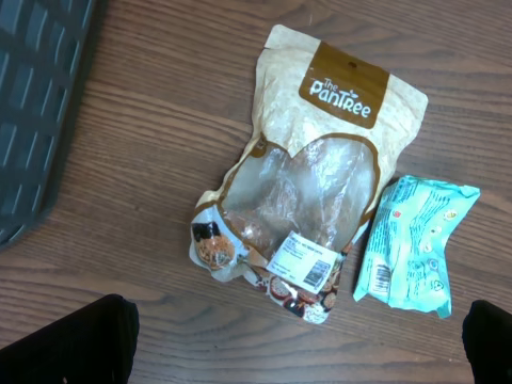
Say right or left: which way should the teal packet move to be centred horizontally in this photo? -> left
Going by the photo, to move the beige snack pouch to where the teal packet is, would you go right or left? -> right
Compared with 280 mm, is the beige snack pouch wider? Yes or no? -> no
